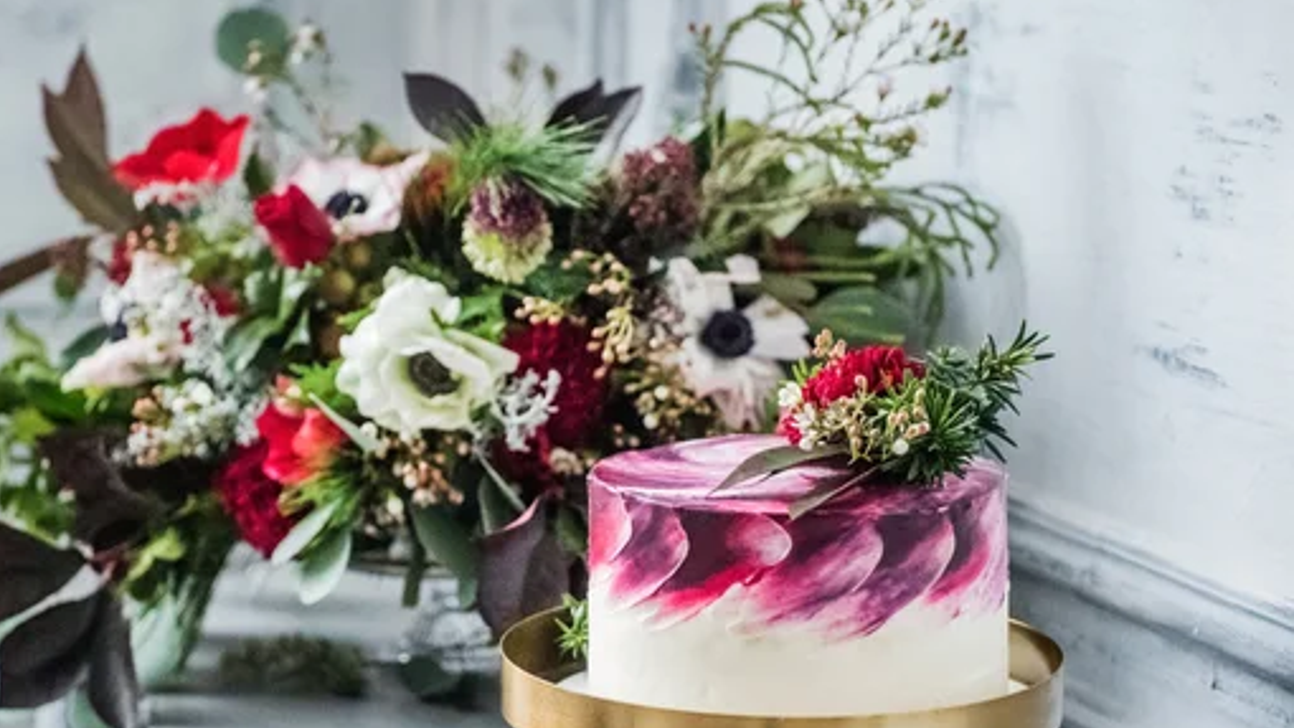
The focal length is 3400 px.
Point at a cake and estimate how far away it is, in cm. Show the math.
Position in the image: (795, 584)
Endpoints: (592, 574), (1003, 599)
Apparent span = √((1003 − 592)² + (599 − 574)²) = 412 px
Physical span ≈ 17.8 cm
Distance = focal length × physical span ÷ apparent span = 3400 × 17.8 ÷ 412 = 146.9 cm
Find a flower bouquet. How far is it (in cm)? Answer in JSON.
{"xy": [422, 325], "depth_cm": 171.7}
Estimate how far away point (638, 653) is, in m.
1.494
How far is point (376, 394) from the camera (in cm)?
170.7
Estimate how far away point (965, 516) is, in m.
1.475
